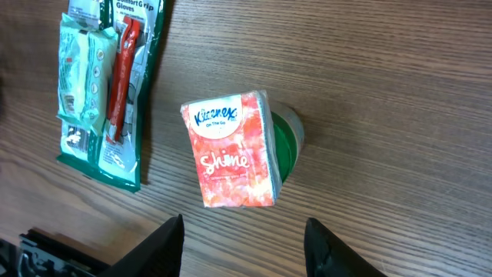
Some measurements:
To fit around the packet at 227,120, the fingers should spread 2.1 inches.
Looking at the packet at 227,120 and the green-lidded jar, the one further back is the green-lidded jar.
